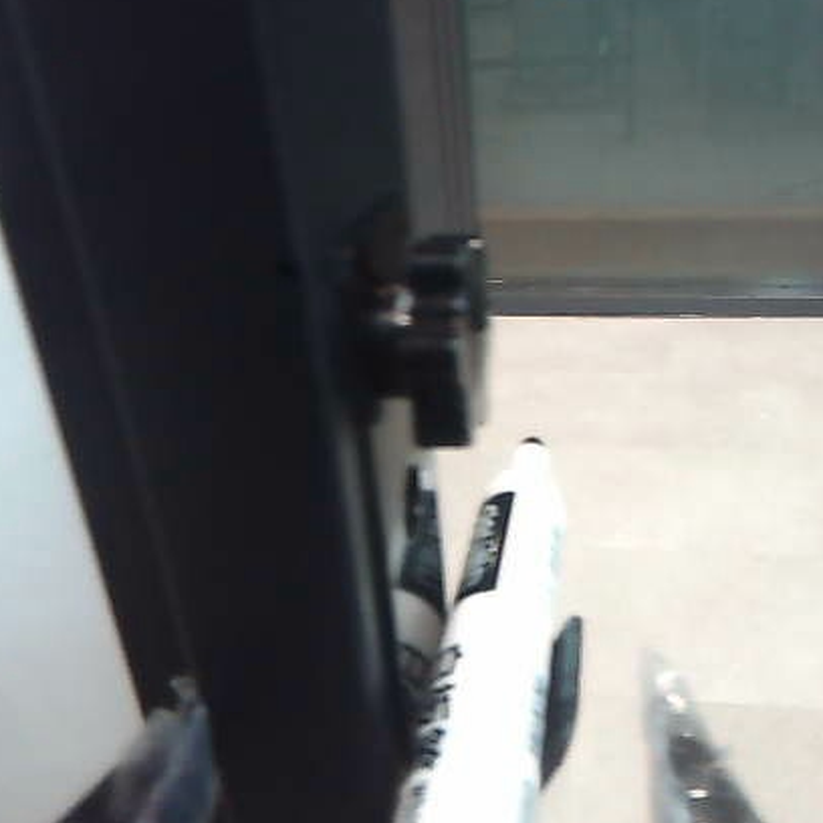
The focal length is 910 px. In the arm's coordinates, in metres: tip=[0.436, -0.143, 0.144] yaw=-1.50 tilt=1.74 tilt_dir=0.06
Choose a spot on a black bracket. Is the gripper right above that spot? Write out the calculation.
Black bracket: pixel (434, 327)
Going straight down, the gripper lands at: (432, 767)
Gap right in the image ≈ 0.002 m
Gap up in the image ≈ 0.007 m
Image right, in the arm's axes = (cos(yaw), sin(yaw)) = (cos(-1.50), sin(-1.50)) = (0.071, -0.997)
Image up, in the arm's axes = (-sin(yaw), cos(yaw)) = (0.997, 0.071)
Move = gap right × image right + gap up × image up = 0.002 × (0.071, -0.997) + 0.007 × (0.997, 0.071) = (0.007, -0.001) m
Target = tip + move = (0.436, -0.143) + (0.007, -0.001) = (0.443, -0.144) m
Distance to move = √(0.007² + (-0.001)²) = 0.007 m
Lined up (within 0.02 m)? 0.007 < 0.02, so yes
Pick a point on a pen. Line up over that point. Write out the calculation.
Pen: pixel (487, 678)
Going straight down, the gripper lands at: (432, 767)
Gap right in the image ≈ 0.005 m
Gap up in the image ≈ 0.013 m
Image right, in the arm's axes = (cos(yaw), sin(yaw)) = (cos(-1.50), sin(-1.50)) = (0.071, -0.997)
Image up, in the arm's axes = (-sin(yaw), cos(yaw)) = (0.997, 0.071)
Move = gap right × image right + gap up × image up = 0.005 × (0.071, -0.997) + 0.013 × (0.997, 0.071) = (0.013, -0.004) m
Target = tip + move = (0.436, -0.143) + (0.013, -0.004) = (0.449, -0.147) m
Distance to move = √(0.013² + (-0.004)²) = 0.014 m
Already lined up (within 0.02 m)? 0.014 < 0.02, so yes
